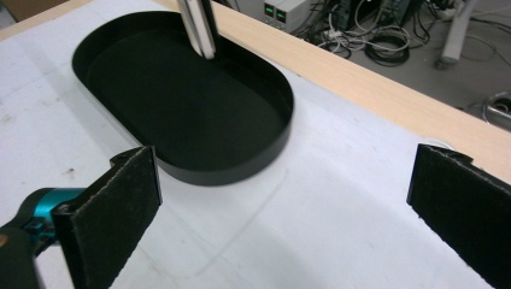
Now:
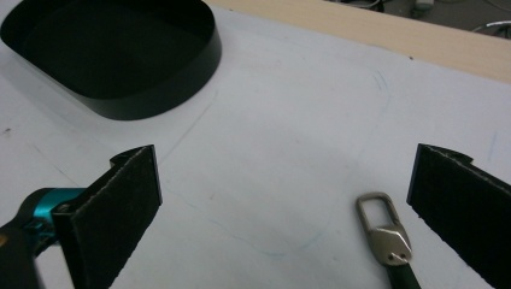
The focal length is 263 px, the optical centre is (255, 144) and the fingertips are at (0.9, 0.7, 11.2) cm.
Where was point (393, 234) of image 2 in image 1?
out of view
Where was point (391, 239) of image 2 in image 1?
out of view
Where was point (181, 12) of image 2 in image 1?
[250, 70]
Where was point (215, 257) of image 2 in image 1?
out of view
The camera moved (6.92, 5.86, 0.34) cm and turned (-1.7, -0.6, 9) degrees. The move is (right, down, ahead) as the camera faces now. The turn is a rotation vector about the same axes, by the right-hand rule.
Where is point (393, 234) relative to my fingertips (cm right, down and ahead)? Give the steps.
In image 1: out of view, so can't triangulate
Depth by eye ≈ 14.7 cm
Right of the camera = (x - centre x) × depth / focal length = (393 - 255) × 14.7 / 263 = 7.7 cm
Down from the camera = (y - centre y) × depth / focal length = (234 - 144) × 14.7 / 263 = 5.0 cm
Offset = (right, down, depth) - fingertips = (7.7, 5.0, 14.7) - (0.9, 0.7, 11.2) = (6.8, 4.3, 3.5) cm
Would the fingertips close on that exact spot? no
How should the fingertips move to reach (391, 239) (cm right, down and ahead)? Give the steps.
In image 1: out of view, so can't triangulate
Depth by eye ≈ 14.6 cm
Right of the camera = (x - centre x) × depth / focal length = (391 - 255) × 14.6 / 263 = 7.5 cm
Down from the camera = (y - centre y) × depth / focal length = (239 - 144) × 14.6 / 263 = 5.3 cm
Offset = (right, down, depth) - fingertips = (7.5, 5.3, 14.6) - (0.9, 0.7, 11.2) = (6.6, 4.6, 3.4) cm
Would the fingertips close on that exact spot? no
